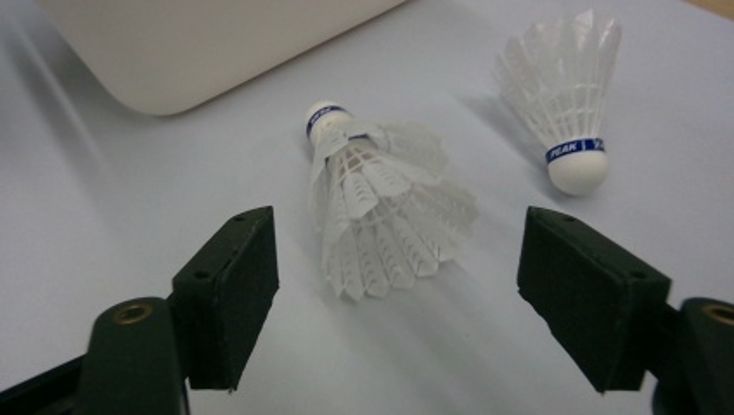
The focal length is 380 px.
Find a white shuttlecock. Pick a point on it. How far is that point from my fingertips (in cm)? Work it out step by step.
Where the fingertips would meet: pixel (396, 229), depth ≈ 11.2 cm
White shuttlecock: pixel (554, 71), depth ≈ 17.8 cm
Ahead = object depth − fingertip depth = 17.8 − 11.2 = 6.6 cm
Right of the fingertips ≈ 8.1 cm
Down from the fingertips ≈ -7.1 cm
Total distance = √(ahead² + right² + down²) = √(6.6² + 8.1² + (-7.1)²) = 12.6 cm
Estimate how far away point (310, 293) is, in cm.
16.5
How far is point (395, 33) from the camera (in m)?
0.265
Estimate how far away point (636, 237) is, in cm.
17.7
